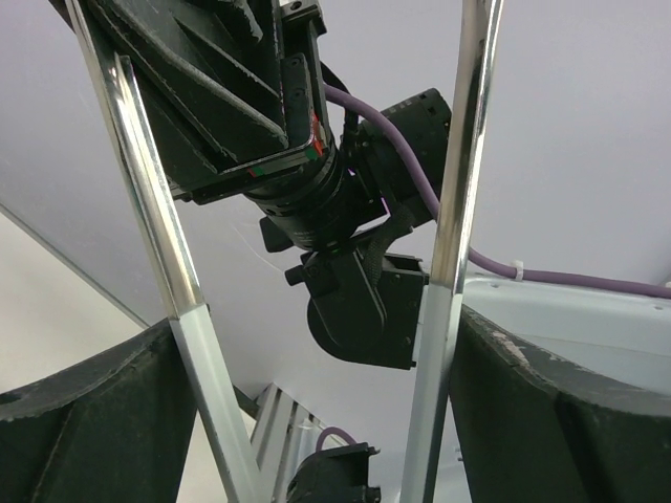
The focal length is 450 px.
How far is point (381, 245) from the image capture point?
258 mm

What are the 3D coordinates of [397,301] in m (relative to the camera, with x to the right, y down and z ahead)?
(0.035, 0.028, 0.257)

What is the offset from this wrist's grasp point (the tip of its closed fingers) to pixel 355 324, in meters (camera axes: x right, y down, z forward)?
(0.015, 0.022, 0.107)

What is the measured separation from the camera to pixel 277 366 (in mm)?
631

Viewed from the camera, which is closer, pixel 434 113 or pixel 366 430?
pixel 434 113

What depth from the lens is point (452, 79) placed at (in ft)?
1.73

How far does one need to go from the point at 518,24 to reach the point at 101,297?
56.7cm

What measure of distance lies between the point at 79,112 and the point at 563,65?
0.58 metres

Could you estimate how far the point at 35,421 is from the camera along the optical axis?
59mm

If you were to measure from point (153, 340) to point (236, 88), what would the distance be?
9.8 centimetres

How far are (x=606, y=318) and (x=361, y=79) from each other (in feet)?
1.27

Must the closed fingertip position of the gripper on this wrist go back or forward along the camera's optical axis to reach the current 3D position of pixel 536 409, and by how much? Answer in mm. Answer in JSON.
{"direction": "back", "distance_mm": 69}

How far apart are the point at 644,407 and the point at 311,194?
18.5cm

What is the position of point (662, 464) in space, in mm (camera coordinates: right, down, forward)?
(38, 25, 53)

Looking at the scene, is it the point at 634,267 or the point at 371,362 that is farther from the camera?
the point at 634,267

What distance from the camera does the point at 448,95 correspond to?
53.2 cm

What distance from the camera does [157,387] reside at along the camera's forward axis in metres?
0.10

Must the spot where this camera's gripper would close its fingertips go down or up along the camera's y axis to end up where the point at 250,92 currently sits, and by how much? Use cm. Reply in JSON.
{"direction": "up", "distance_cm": 7.8}

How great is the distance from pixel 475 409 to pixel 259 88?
13.1cm

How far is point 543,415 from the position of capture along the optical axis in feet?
0.26

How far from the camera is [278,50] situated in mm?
189

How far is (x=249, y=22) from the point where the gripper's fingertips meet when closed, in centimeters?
11.7

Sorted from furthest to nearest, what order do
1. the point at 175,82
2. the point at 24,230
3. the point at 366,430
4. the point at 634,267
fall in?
1. the point at 366,430
2. the point at 634,267
3. the point at 24,230
4. the point at 175,82

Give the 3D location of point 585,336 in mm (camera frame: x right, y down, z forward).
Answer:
(143, 49, 259)

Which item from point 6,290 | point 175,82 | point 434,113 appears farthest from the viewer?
point 6,290

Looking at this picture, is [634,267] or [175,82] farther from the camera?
[634,267]

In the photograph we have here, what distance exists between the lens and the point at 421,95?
10.21 inches
